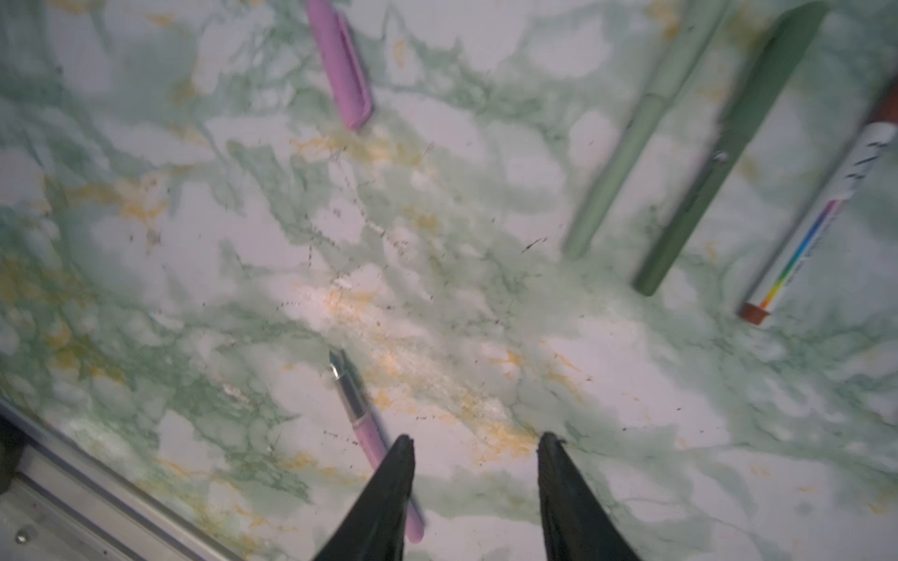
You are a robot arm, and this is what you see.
- A vertical line starts at the photo's centre and slides sideways. To cross the dark green pen seen at x=793, y=32 before reaching a side edge, which way should it slide, right or left?
(1) left
(2) right
- (2)
- From the camera's view, which side of the gripper is the pink pen seen at x=344, y=73 on, left or right?
(1) left
(2) right
- (1)
- Which horizontal direction in the image must a gripper holding the pink pen seen at x=344, y=73 go to deliver it to the dark green pen seen at x=793, y=32, right or left?
(1) left
(2) right
- (2)
